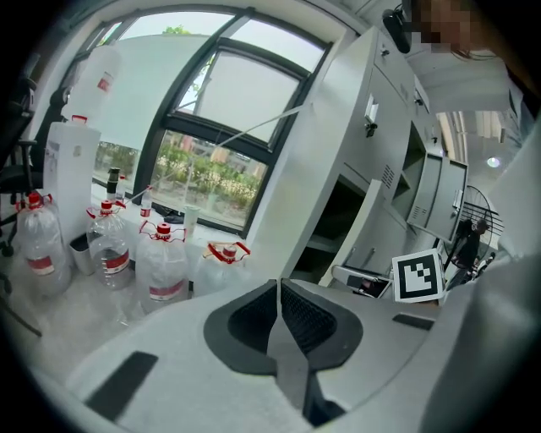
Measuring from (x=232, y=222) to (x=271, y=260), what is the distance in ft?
2.31

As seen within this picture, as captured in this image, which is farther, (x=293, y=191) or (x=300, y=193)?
(x=293, y=191)

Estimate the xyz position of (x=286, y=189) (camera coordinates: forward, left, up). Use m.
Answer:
(0.503, -0.047, 0.110)

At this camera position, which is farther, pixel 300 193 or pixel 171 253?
pixel 171 253

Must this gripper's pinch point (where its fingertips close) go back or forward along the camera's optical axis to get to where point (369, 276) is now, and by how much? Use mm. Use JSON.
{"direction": "forward", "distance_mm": 55}

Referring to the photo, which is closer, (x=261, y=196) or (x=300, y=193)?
(x=300, y=193)

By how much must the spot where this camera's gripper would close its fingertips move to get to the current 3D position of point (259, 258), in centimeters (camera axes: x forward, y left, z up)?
(41.1, 7.2, -12.3)

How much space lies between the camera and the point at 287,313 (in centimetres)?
9.3

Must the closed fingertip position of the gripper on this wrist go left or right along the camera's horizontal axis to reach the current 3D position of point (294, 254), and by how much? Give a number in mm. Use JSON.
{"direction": "right", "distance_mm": 45}

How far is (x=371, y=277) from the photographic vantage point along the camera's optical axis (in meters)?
0.16

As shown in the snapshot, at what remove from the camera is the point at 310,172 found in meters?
0.36

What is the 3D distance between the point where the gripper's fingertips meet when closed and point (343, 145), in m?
0.32

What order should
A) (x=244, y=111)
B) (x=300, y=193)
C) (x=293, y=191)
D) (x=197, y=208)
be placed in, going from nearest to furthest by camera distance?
(x=300, y=193) < (x=293, y=191) < (x=197, y=208) < (x=244, y=111)

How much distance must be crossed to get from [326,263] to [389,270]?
0.38 meters

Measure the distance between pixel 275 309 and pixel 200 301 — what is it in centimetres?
6.3

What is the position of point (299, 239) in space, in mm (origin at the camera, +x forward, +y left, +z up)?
(318, -64, -59)

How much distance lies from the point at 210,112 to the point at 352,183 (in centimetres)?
107.2

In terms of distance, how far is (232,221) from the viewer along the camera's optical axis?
102.1cm

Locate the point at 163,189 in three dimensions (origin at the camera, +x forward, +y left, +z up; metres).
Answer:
(0.817, 0.876, 0.211)

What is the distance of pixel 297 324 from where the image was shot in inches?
3.08

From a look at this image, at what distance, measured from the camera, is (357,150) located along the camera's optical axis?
0.28 meters

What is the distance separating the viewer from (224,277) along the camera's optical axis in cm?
50.2

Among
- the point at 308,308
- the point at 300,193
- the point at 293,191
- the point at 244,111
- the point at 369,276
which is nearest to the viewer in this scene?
the point at 308,308

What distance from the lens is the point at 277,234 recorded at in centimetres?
43.6

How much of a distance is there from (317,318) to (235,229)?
0.99 metres

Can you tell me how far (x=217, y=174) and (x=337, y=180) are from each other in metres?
0.84

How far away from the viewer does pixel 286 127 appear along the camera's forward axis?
818 millimetres
